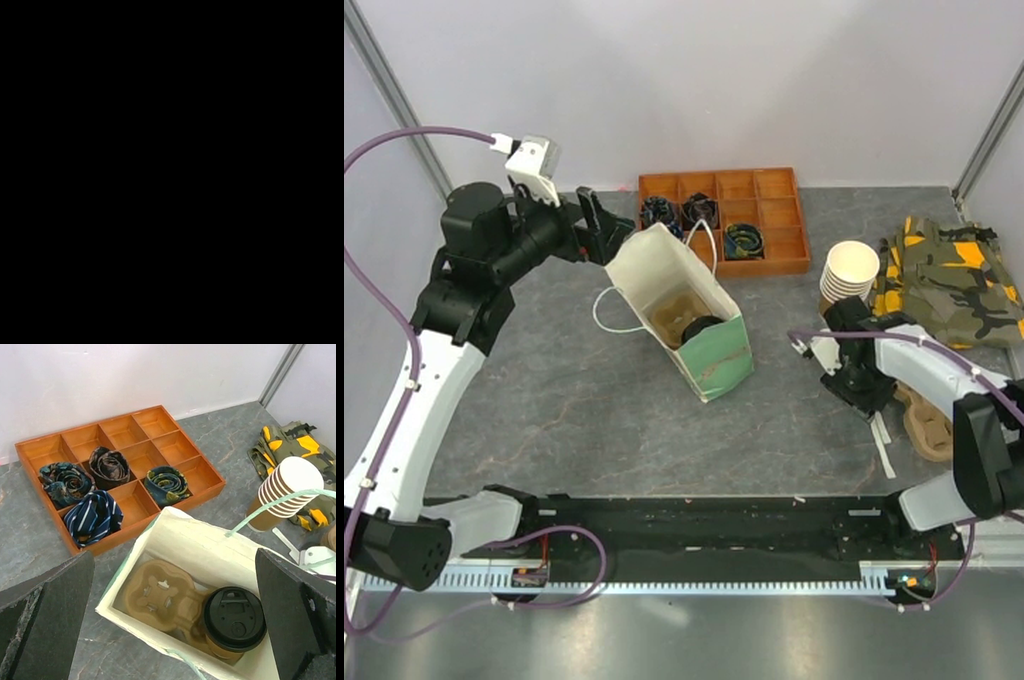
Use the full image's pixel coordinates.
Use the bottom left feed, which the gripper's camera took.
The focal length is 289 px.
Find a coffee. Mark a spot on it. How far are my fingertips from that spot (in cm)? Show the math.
Where the fingertips would meet: pixel (173, 557), depth ≈ 14.9 cm
Coffee: pixel (233, 620), depth ≈ 37.6 cm
Forward = object depth - fingertip depth = 37.6 - 14.9 = 22.7 cm
Right of the fingertips ≈ 7.5 cm
Down from the fingertips ≈ 11.1 cm
Distance = √(forward² + right² + down²) = √(22.7² + 7.5² + 11.1²) = 26.4 cm
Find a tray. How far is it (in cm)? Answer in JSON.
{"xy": [159, 595], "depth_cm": 50.5}
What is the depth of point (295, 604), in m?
0.100
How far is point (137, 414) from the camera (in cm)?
67.5
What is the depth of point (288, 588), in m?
0.106
